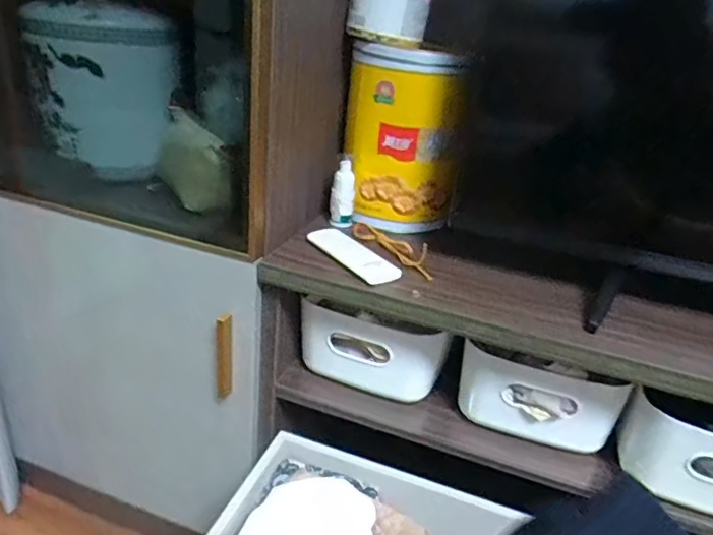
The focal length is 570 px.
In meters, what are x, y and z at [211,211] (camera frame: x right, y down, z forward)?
(-0.193, -0.075, 0.753)

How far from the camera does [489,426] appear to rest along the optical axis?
713mm

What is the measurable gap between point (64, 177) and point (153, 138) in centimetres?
13.2

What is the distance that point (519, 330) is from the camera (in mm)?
600

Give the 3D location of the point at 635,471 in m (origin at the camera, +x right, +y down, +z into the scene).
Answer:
(0.328, 0.240, 0.669)

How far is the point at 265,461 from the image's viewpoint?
0.77 m

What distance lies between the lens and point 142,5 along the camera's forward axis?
787 mm

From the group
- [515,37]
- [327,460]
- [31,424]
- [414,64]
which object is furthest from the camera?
[31,424]

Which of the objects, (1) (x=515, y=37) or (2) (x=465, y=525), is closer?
(1) (x=515, y=37)

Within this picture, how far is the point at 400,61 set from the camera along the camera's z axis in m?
0.70

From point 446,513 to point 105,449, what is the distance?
1.882ft

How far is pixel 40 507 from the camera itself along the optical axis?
1001 mm

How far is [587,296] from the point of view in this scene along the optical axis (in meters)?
0.66

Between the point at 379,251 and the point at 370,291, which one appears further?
the point at 379,251

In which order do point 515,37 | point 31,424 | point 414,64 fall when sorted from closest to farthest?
point 515,37 < point 414,64 < point 31,424

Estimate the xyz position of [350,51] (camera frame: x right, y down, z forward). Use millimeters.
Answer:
(-8, -285, 750)

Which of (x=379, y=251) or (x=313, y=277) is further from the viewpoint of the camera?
(x=379, y=251)

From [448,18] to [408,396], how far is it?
1.567ft

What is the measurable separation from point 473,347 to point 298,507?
29.0cm

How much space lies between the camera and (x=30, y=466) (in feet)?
3.25

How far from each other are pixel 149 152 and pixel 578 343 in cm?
63.0

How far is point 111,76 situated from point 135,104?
4.6cm

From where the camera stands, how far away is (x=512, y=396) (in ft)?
2.23
